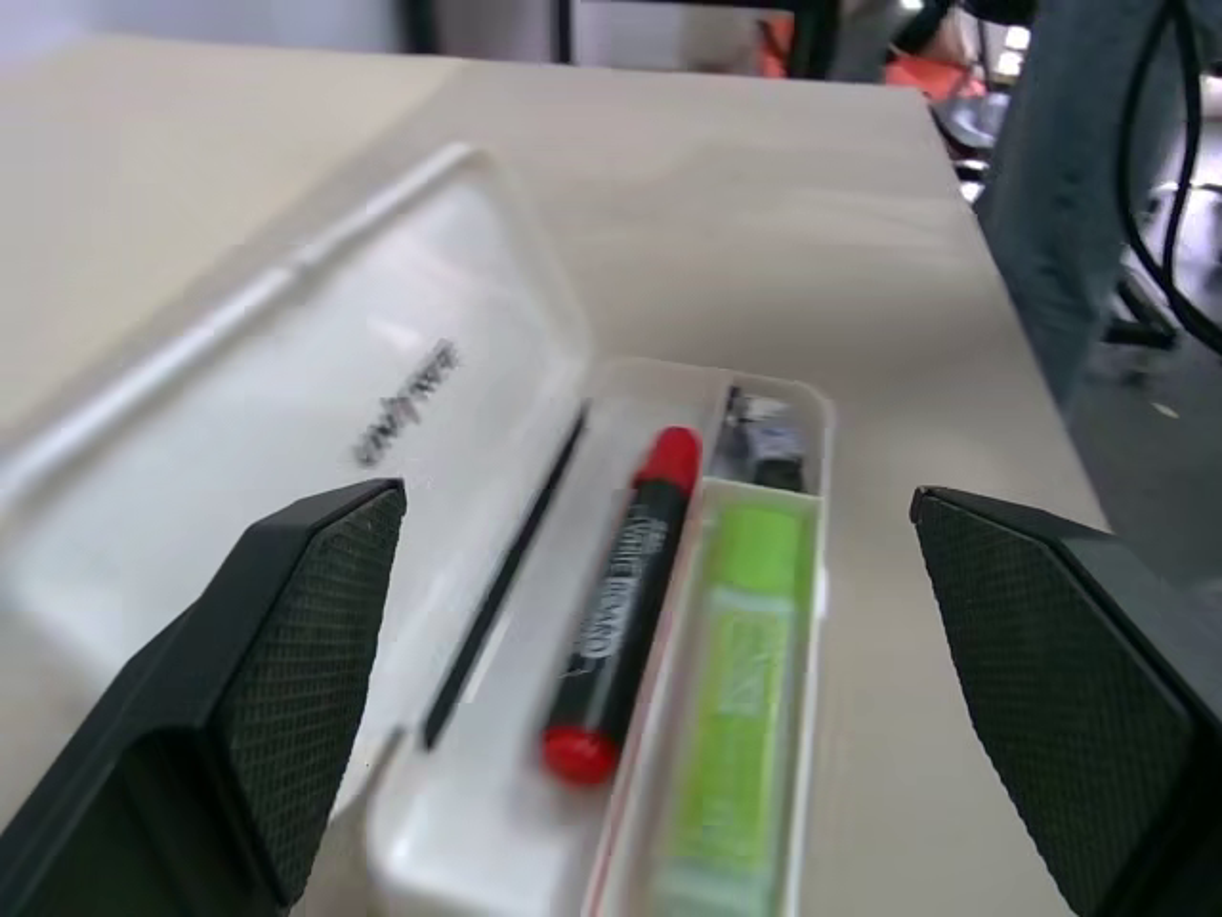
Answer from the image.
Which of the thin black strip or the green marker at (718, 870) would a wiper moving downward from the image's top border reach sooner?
the thin black strip

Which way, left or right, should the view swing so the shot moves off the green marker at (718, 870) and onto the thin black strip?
left

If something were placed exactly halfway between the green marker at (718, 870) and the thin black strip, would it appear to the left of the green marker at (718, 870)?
yes

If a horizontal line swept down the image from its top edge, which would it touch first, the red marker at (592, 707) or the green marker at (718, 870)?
the red marker

